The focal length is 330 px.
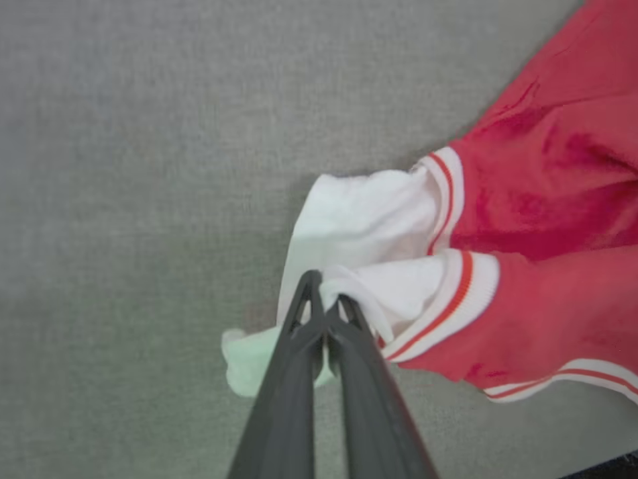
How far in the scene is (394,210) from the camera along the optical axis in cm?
14.4

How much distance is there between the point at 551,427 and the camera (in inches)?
6.82

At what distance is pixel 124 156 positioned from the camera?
5.45 inches

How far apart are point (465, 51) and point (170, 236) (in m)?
0.17

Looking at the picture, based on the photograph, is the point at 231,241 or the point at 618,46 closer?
the point at 231,241

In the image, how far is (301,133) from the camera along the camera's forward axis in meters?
0.15

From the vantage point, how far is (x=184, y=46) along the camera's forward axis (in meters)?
0.14

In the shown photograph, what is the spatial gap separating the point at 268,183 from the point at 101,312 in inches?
3.45

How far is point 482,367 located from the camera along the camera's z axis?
0.498 feet

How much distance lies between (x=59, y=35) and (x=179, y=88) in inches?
2.34

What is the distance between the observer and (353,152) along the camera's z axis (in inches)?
5.84

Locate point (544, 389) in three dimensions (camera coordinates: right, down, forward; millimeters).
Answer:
(119, 80, 170)

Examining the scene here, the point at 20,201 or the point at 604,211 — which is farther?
the point at 604,211

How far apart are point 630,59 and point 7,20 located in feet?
1.09

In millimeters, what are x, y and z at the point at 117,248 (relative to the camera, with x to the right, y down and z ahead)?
(-84, 4, 137)

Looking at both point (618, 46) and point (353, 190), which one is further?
point (618, 46)

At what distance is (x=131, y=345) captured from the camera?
138 millimetres

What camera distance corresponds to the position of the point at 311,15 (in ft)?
0.49

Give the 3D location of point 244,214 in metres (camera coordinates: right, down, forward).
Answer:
(-0.032, -0.011, 0.143)

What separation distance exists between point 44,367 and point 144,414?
0.148ft

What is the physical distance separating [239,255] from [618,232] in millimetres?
201
